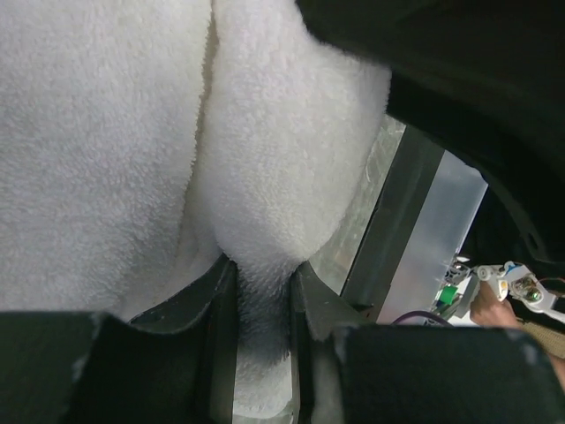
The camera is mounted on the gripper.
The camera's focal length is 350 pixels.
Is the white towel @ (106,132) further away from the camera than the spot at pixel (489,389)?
yes
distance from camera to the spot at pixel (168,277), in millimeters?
147 mm
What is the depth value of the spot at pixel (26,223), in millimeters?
116 mm
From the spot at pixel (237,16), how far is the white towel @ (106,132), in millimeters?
58 mm
